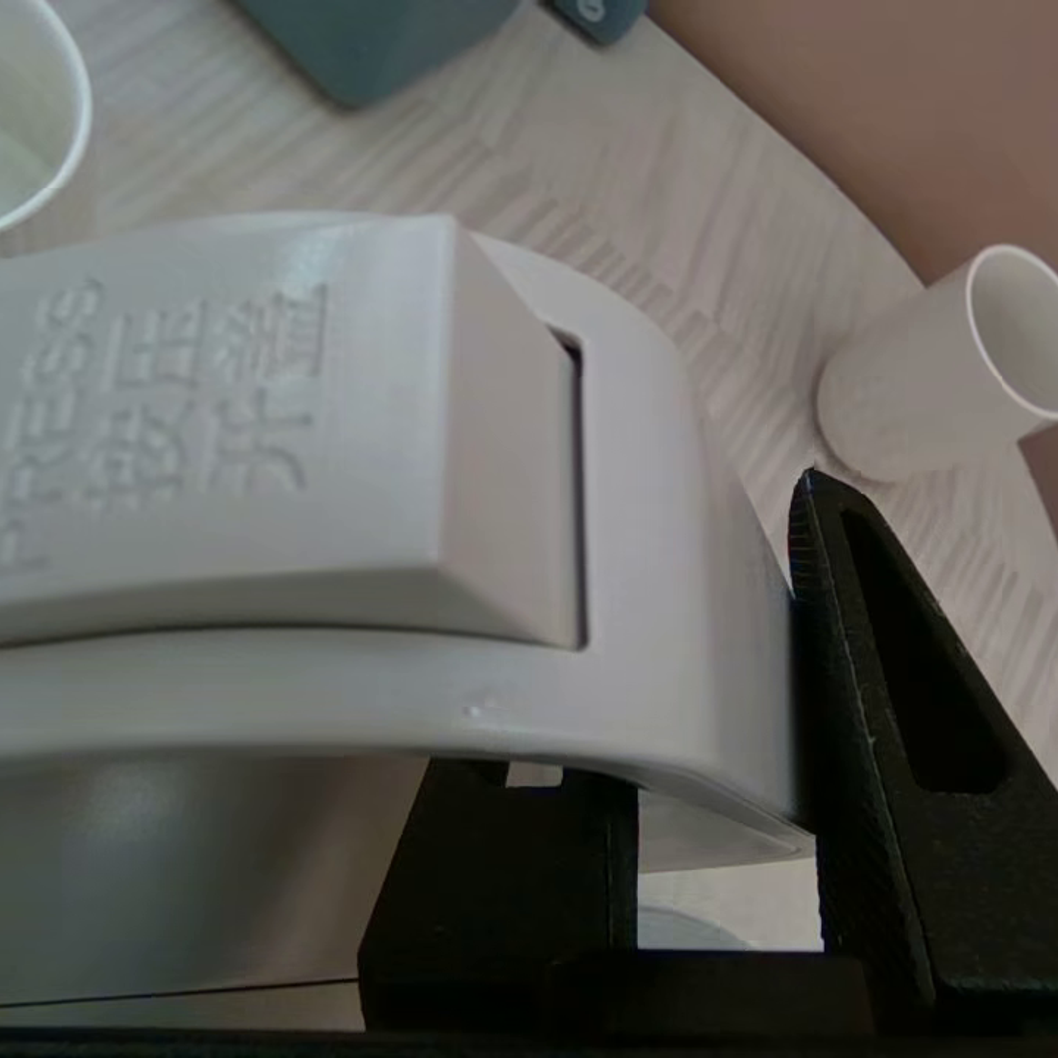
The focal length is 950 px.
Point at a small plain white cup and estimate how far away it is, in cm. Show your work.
Pixel: (961, 372)
Edges: (907, 303), (1000, 445)
Size in pixels = sqrt((1000 - 907)^2 + (445 - 303)^2) = 170 px
Real size: about 7.1 cm
Distance from the camera = focal length * real size / size in pixels = 950 * 7.1 / 170 = 39.7 cm
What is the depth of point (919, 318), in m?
0.389
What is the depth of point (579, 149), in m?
0.426
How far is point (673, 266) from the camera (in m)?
0.433
